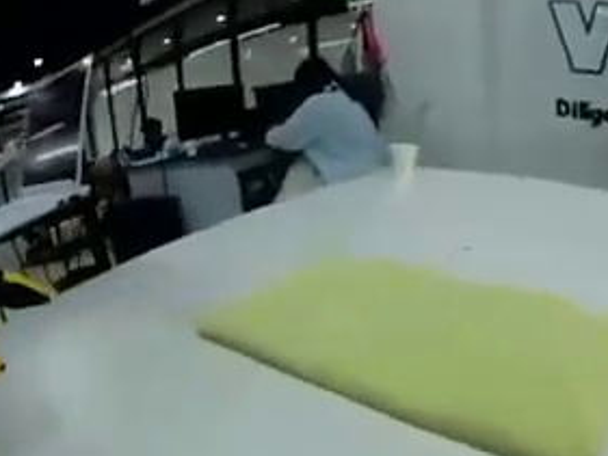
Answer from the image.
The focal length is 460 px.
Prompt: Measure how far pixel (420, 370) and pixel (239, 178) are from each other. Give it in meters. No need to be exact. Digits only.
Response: 2.1

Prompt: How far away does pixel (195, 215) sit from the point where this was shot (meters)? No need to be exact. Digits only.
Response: 2.6

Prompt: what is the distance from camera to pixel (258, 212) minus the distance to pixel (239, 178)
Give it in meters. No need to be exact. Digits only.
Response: -1.5

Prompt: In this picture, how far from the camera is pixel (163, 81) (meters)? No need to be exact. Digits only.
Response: 5.3

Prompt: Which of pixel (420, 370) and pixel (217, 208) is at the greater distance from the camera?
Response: pixel (217, 208)

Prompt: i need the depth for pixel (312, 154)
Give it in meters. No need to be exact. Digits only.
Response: 2.3

